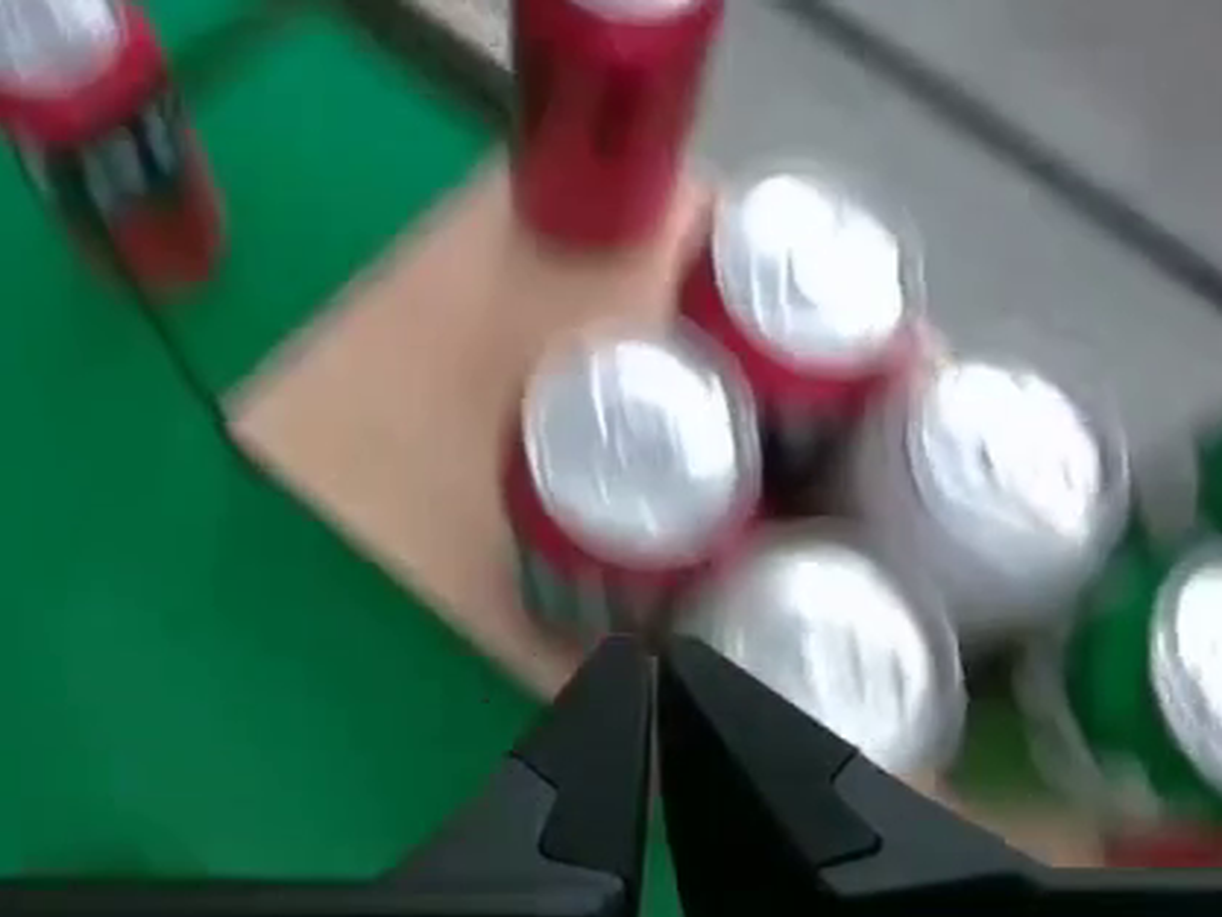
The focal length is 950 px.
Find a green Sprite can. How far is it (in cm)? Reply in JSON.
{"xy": [1205, 692], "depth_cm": 20.5}
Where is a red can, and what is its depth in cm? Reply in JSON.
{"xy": [60, 60], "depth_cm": 29.4}
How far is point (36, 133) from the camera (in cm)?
30.4
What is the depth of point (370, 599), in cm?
36.9
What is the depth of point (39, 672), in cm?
35.0
